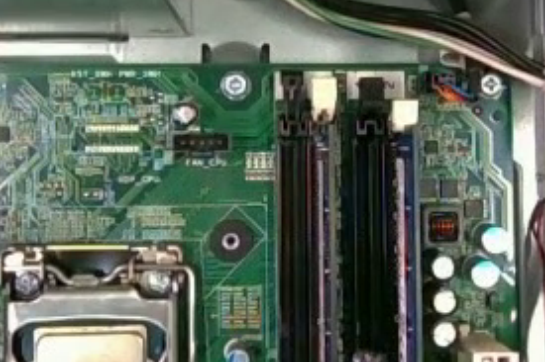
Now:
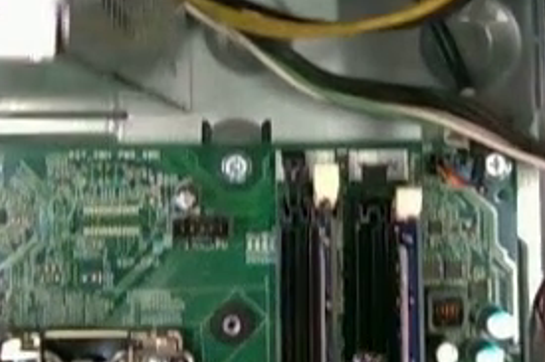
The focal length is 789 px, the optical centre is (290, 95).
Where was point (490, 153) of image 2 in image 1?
[485, 72]
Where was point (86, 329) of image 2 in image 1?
[87, 244]
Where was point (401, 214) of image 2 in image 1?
[398, 125]
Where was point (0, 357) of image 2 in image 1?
[4, 268]
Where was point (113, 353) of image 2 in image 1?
[114, 266]
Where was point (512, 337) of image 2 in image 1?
[507, 252]
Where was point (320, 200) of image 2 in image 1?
[318, 113]
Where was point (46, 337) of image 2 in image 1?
[48, 250]
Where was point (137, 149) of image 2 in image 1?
[138, 68]
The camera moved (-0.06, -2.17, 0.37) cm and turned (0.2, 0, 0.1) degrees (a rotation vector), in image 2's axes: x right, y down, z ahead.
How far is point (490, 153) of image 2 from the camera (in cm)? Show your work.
In image 1: (485, 72)
Lens distortion: small
With the camera's turn undone = (485, 72) rotated by (-0.2, 0, -0.1) degrees = (485, 74)
Parallax in y = 74 - 153 = -79 px
Pixels from centre = 74 - 95 = -21 px
Depth = (focal length * move down - pixels from centre * move ahead) / parallax = (789 * (-2.17) - (-21) * 0.37) / (-79) = (-1712.13 - (-7.77)) / (-79) = -1704.36 / (-79) = 21.6 cm
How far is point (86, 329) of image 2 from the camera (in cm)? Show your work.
In image 1: (87, 244)
Lens distortion: small
With the camera's turn undone = (87, 244) rotated by (-0.2, 0, -0.1) degrees = (87, 247)
Parallax in y = 247 - 329 = -82 px
Pixels from centre = 247 - 95 = 152 px
Depth = (focal length * move down - pixels from centre * move ahead) / parallax = (789 * (-2.17) - 152 * 0.37) / (-82) = (-1712.13 - 56.24) / (-82) = -1768.37 / (-82) = 21.6 cm
